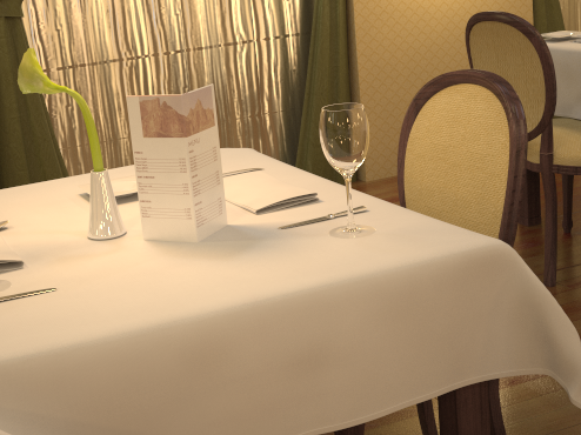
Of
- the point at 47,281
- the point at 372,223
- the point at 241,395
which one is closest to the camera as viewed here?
the point at 241,395

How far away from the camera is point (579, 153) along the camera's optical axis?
3633 mm

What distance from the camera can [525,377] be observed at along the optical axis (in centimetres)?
302

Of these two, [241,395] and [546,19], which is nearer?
[241,395]

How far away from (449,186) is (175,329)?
0.99 metres

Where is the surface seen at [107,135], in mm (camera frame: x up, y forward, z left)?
(386, 4870, 864)

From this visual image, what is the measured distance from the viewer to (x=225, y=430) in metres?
1.61

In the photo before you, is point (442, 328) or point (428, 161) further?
point (428, 161)

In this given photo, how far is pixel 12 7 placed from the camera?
14.4ft

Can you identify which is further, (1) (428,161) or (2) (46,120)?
(2) (46,120)

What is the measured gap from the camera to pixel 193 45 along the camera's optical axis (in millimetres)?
4980

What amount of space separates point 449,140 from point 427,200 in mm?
158

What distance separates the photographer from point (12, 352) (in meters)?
1.45

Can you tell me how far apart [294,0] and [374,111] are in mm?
688

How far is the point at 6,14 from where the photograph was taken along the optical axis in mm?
4394

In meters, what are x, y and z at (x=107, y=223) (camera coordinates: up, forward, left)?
(-0.01, 1.96, 0.35)

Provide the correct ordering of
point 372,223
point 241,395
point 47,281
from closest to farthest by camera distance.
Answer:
point 241,395 < point 47,281 < point 372,223

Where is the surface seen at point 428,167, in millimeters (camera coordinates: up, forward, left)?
(115, 2415, -315)

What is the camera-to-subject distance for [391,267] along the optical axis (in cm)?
170

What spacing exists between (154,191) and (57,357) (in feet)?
1.69

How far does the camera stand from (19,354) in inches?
57.0

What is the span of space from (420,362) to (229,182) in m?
0.69

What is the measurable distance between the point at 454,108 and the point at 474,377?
2.42ft
